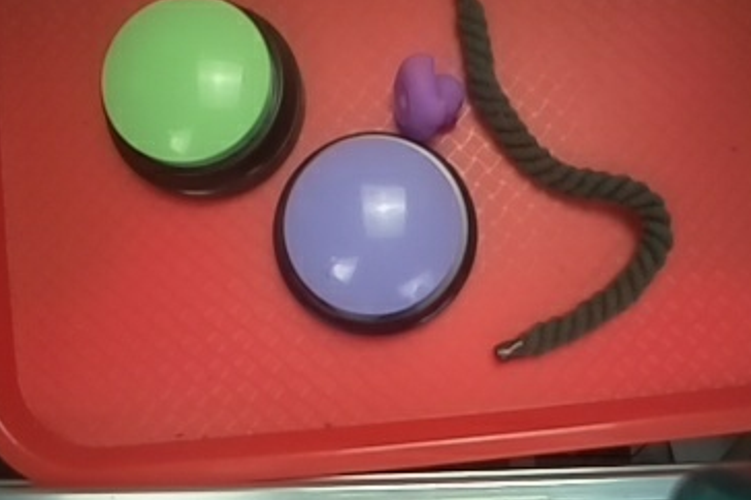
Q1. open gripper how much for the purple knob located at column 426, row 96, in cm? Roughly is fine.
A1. approximately 3 centimetres

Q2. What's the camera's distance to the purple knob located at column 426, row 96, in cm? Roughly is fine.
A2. approximately 27 centimetres

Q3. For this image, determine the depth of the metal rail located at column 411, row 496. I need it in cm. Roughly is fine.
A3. approximately 28 centimetres

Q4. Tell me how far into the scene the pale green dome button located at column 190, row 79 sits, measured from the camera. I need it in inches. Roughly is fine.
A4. approximately 11 inches

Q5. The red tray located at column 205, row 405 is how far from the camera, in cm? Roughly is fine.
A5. approximately 30 centimetres

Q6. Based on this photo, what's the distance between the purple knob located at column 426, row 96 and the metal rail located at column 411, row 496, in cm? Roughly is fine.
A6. approximately 16 centimetres

